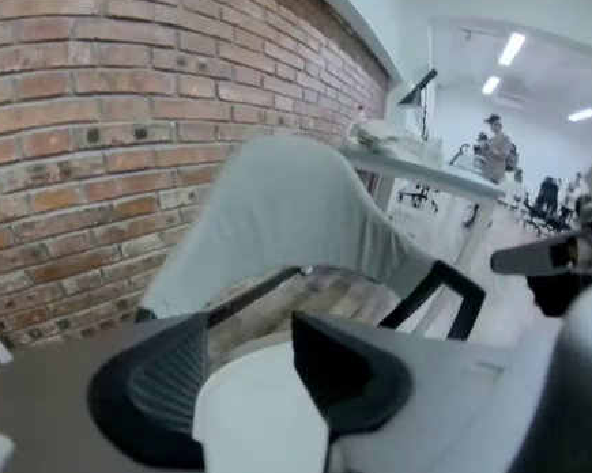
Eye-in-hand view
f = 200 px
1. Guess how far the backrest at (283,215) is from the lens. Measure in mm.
The depth is 404 millimetres.
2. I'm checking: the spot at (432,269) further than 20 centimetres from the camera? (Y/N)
Y.
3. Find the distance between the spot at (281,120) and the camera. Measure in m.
I'd say 0.708 metres.
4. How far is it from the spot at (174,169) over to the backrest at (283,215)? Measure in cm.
It comes to 32.4 centimetres.
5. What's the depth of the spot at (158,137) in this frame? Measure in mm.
Close to 385 millimetres.
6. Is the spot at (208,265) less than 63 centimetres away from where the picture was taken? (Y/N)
Y.
